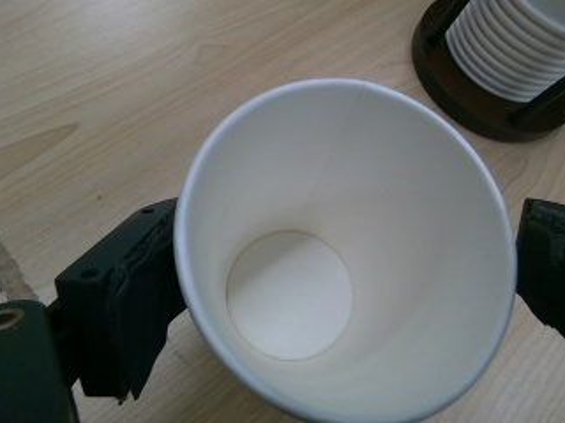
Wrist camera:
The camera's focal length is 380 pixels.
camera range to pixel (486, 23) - 19 cm.
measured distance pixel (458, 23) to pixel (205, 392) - 22 cm.
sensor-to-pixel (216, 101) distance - 19 cm.
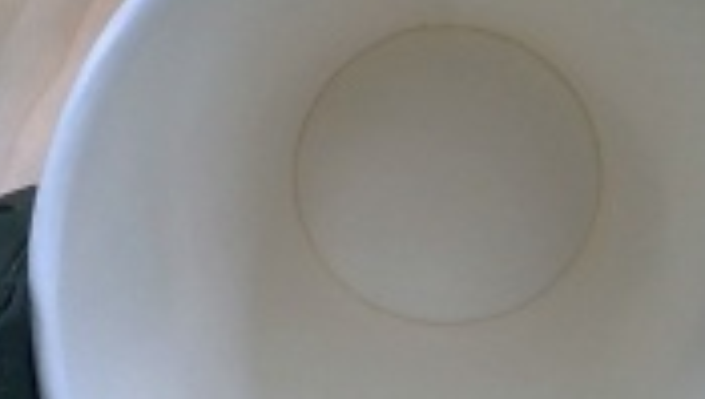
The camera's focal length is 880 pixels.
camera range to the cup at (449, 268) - 12 cm.
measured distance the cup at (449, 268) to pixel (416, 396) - 2 cm.
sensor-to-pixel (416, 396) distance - 11 cm.
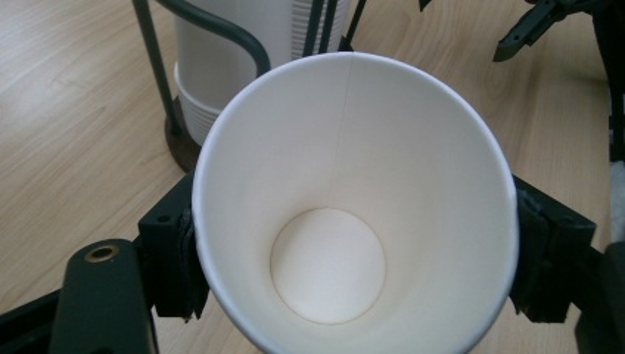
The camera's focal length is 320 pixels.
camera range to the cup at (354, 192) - 13 cm.
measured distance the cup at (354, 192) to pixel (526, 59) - 37 cm.
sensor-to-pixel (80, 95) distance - 25 cm.
